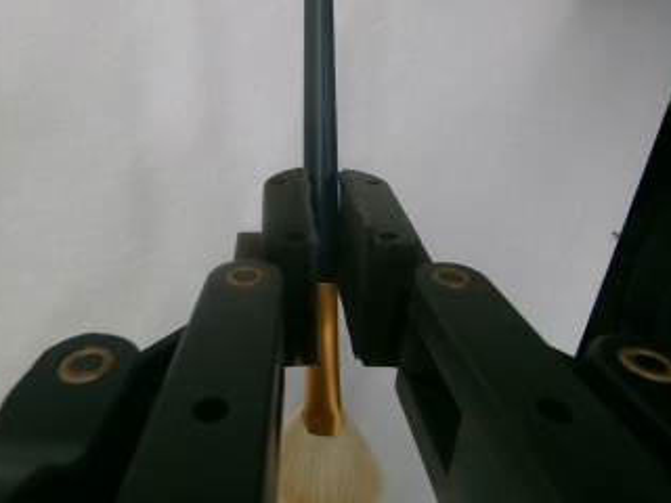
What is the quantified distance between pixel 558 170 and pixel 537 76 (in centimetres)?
4.2

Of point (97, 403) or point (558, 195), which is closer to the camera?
point (97, 403)

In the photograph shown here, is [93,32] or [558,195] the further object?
[558,195]

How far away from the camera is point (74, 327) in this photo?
0.146m

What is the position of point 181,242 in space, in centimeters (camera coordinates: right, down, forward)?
(-5.5, -0.3, 15.8)

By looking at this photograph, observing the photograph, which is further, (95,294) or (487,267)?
(487,267)

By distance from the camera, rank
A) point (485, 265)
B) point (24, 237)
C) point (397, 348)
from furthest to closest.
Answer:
point (485, 265) > point (24, 237) > point (397, 348)

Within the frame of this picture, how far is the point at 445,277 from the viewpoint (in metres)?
0.084

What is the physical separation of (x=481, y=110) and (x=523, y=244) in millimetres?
57

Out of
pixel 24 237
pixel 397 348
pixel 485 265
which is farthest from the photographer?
pixel 485 265

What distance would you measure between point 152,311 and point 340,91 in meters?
0.109

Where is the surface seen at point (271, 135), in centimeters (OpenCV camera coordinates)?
(-2.4, -4.4, 17.1)

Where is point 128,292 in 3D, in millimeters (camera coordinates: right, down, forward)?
(-72, 14, 152)

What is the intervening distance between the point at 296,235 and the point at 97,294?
9.7 centimetres

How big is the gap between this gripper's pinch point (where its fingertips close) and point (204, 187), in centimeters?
7.2

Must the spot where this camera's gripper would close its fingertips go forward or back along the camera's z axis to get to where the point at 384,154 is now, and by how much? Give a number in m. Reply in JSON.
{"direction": "forward", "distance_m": 0.071}

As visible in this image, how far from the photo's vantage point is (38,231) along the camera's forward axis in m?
0.148

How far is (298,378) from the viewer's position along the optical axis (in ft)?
0.498

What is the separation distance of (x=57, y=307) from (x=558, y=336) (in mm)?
183

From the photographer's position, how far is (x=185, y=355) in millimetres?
61

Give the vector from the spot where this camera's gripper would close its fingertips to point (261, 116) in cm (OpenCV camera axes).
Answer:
(-2.4, -4.7, 6.3)

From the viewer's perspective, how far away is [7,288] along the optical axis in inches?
5.66

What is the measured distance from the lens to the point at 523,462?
5.2 centimetres

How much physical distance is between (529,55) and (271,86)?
4.40 inches

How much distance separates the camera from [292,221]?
0.310 ft

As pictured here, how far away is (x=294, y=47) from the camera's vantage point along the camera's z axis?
17.8 cm

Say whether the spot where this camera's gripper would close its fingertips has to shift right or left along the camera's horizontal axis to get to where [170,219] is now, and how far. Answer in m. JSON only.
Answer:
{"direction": "left", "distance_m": 0.054}
